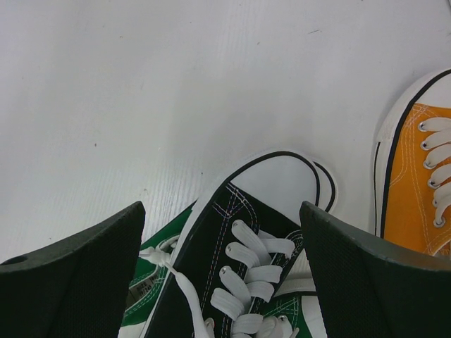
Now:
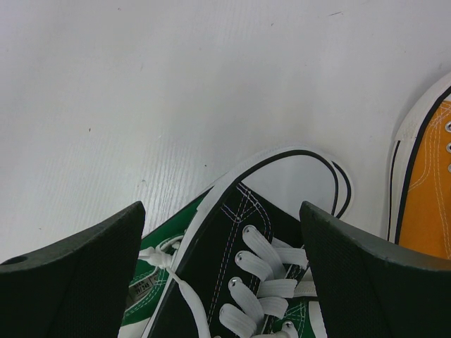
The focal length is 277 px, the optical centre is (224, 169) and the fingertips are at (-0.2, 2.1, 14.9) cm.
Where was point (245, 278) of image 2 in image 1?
[234, 266]
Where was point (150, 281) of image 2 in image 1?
[152, 282]
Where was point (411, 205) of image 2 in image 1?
[392, 200]
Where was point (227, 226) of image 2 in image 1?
[219, 222]
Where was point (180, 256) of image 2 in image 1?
[177, 252]
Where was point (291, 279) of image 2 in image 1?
[276, 266]
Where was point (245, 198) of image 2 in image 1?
[234, 196]
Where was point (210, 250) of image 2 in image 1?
[203, 244]
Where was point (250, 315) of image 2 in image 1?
[238, 297]
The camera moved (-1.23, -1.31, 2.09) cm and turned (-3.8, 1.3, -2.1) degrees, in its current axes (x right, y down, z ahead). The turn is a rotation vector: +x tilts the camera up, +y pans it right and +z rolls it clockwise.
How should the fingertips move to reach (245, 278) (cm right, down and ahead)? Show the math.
Same point in image 1: (234, 266)
Lens distortion: small
Without the rotation = (234, 266) rotated by (3.8, -1.3, 2.1) degrees = (224, 246)
Disparity in y = 246 − 278 = -32 px
Pixels from centre = 246 − 169 = 77 px
Depth = (focal length × move down − pixels from centre × move ahead) / disparity = (277 × (-1.31) − 77 × 2.09) / (-32) = (-362.87 − 160.93) / (-32) = -523.8 / (-32) = 16.4 cm
Right of the camera = (x − centre x) × depth / focal length = (245 − 224) × 16.4 / 277 = 1.2 cm
Down from the camera = (y − centre y) × depth / focal length = (278 − 169) × 16.4 / 277 = 6.5 cm
From the fingertips = (right, down, depth) − fingertips = (1.2, 6.5, 16.4) − (-0.2, 2.1, 14.9) = (1.4, 4.4, 1.5) cm
Between the fingers? no
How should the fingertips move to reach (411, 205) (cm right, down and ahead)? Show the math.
Same point in image 1: (392, 200)
Lens distortion: small
Without the rotation = (392, 200) rotated by (3.8, -1.3, 2.1) degrees = (382, 187)
Disparity in x = 382 − 411 = -29 px
Pixels from centre = 382 − 224 = 158 px
Depth = (focal length × move right − pixels from centre × move ahead) / disparity = (277 × (-1.23) − 158 × 2.09) / (-29) = (-340.71 − 330.22) / (-29) = -670.93 / (-29) = 23.1 cm
Right of the camera ≈ 15.9 cm
Down from the camera ≈ 3.0 cm
From the fingertips = (right, down, depth) − fingertips = (15.9, 3.0, 23.1) − (-0.2, 2.1, 14.9) = (16.1, 0.9, 8.2) cm
Between the fingers? no
